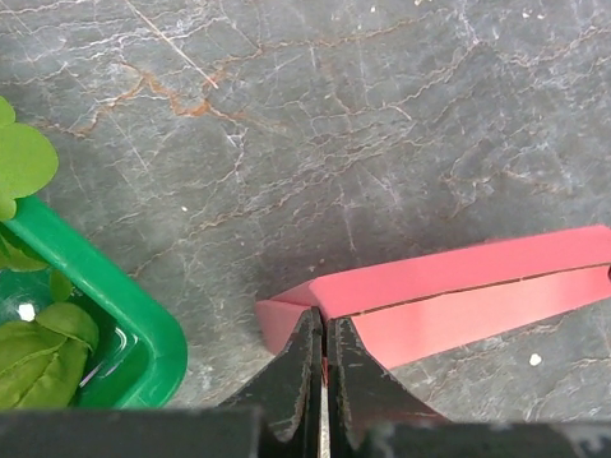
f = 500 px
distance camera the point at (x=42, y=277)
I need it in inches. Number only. 7.9
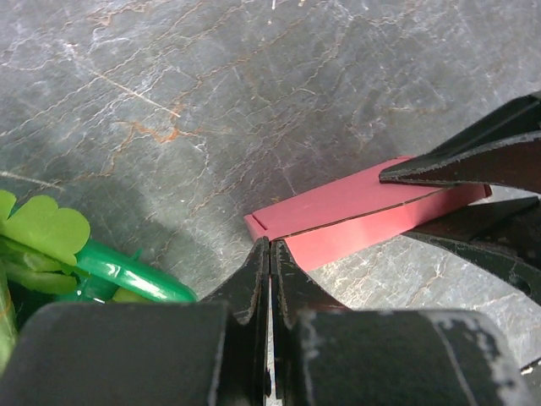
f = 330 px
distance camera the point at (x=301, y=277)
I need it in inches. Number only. 3.9
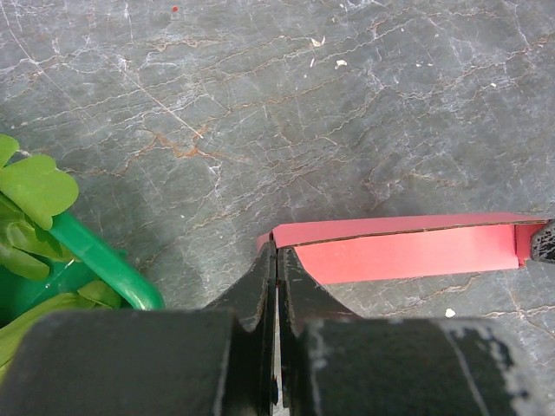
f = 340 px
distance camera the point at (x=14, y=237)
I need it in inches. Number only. 7.5
